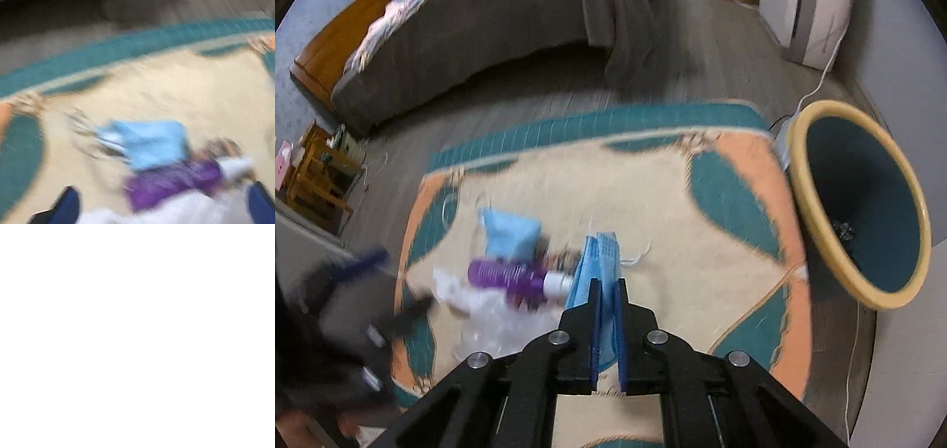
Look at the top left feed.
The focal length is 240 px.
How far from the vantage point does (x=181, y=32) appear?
0.314m

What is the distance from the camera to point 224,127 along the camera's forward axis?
0.253 metres

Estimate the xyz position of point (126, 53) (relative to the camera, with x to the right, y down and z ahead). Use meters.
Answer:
(-0.015, -0.075, 0.299)

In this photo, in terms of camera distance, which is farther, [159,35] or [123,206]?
[159,35]

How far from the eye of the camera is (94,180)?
0.228 m

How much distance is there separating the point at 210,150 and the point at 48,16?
2.431ft

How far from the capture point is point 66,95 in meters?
0.274

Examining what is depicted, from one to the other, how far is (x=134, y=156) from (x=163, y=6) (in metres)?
0.673

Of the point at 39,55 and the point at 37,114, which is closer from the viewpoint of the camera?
the point at 37,114

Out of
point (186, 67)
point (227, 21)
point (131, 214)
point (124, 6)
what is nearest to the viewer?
point (131, 214)

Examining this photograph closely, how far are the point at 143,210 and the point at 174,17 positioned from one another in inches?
26.17

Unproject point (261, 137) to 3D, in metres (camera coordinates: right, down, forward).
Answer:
(0.142, 0.028, 0.244)

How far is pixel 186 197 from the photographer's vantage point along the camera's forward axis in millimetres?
183

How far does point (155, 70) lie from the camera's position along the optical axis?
291 millimetres

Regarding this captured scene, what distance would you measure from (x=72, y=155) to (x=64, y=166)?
0.014 meters

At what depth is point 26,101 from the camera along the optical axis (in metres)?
0.269

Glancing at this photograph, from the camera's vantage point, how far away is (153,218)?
0.586 feet

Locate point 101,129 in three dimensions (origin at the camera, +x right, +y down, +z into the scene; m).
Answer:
(-0.036, 0.017, 0.236)

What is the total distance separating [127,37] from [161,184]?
0.204 metres

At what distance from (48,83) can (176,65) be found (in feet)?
0.529

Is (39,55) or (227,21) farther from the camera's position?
(39,55)

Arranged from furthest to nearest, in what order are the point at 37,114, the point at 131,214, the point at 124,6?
the point at 124,6, the point at 37,114, the point at 131,214

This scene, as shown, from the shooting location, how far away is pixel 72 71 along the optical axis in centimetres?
28.8
